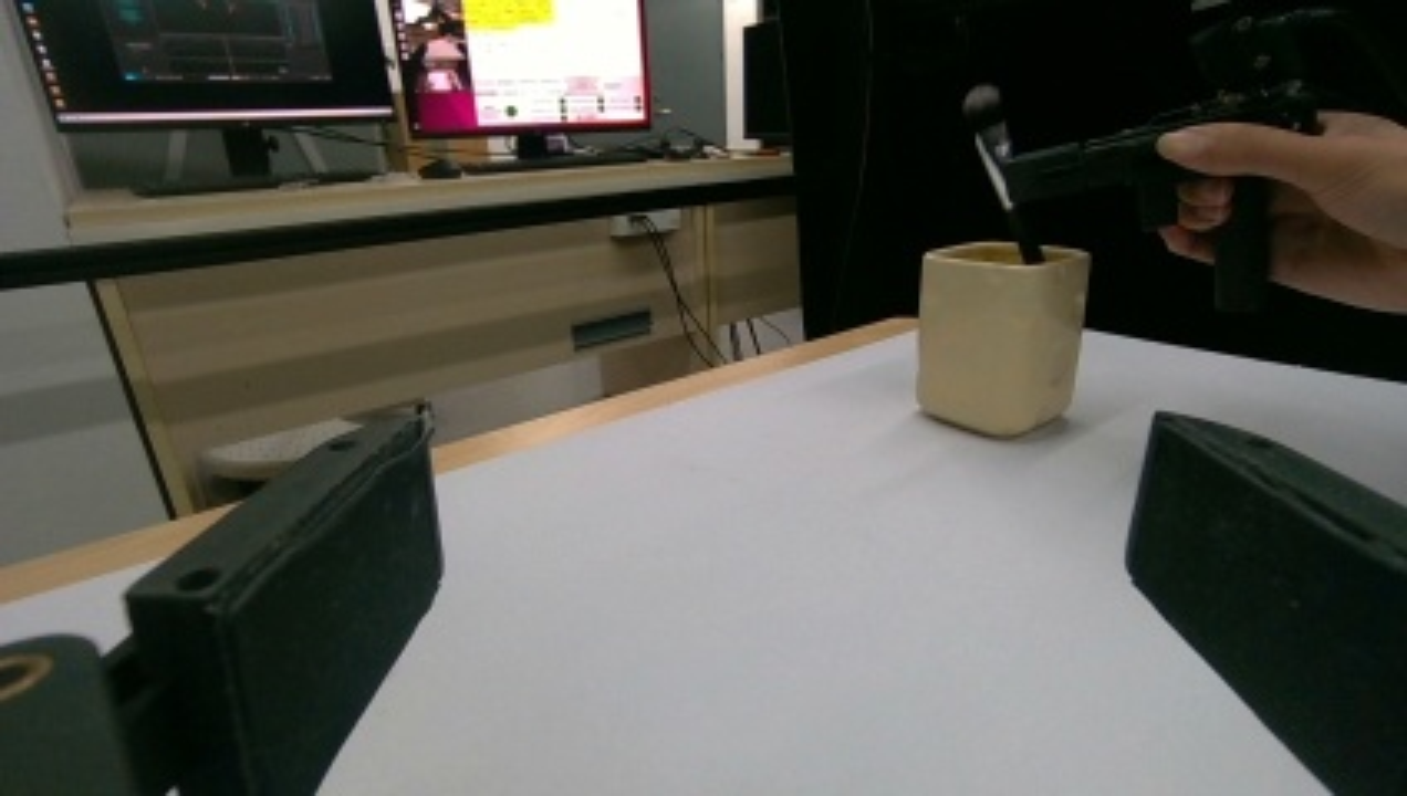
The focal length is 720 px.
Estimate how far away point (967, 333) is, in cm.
44.1
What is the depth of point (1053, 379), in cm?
44.7
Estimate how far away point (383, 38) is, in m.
1.574
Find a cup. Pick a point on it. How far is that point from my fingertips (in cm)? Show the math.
Where the fingertips would meet: at (765, 446), depth ≈ 11.4 cm
Cup: at (1000, 306), depth ≈ 42.1 cm
Forward = object depth - fingertip depth = 42.1 - 11.4 = 30.7 cm
Right of the fingertips ≈ 16.4 cm
Down from the fingertips ≈ -6.1 cm
Total distance = √(forward² + right² + down²) = √(30.7² + 16.4² + (-6.1)²) = 35.3 cm
